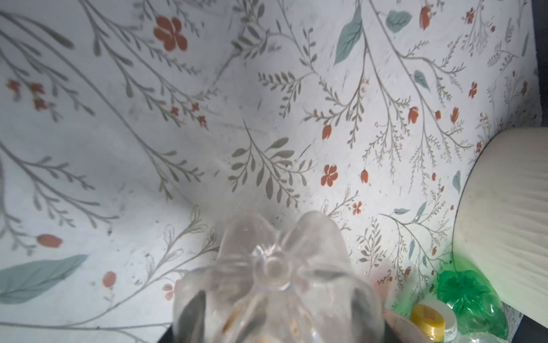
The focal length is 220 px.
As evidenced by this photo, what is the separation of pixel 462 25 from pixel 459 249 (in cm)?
24.6

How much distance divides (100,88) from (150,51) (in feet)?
0.087

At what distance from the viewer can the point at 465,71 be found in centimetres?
23.3

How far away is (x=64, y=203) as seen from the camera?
3.97 inches

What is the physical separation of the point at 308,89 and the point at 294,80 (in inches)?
0.44

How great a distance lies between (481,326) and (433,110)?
0.772ft

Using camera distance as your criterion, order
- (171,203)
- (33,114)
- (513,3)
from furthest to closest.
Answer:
(513,3), (171,203), (33,114)

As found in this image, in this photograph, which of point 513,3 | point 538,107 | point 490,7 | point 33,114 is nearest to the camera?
point 33,114

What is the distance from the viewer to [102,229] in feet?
0.359

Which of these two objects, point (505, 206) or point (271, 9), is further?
point (505, 206)

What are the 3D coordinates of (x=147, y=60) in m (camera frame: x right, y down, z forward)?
(-0.059, -0.048, 0.105)

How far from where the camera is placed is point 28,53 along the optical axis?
8.8 cm

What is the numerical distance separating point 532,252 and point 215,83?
0.334m

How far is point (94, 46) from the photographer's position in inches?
3.78

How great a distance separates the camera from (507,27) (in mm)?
255

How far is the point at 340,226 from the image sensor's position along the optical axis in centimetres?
18.8

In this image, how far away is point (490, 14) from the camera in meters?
0.233

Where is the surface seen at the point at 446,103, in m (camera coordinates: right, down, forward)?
(0.177, -0.065, 0.227)

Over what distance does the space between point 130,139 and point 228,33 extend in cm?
7.0

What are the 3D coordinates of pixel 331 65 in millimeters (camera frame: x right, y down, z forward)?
(39, -67, 153)

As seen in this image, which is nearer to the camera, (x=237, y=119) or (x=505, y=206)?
(x=237, y=119)

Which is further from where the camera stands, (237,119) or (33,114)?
(237,119)

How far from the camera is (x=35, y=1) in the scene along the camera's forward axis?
86 mm
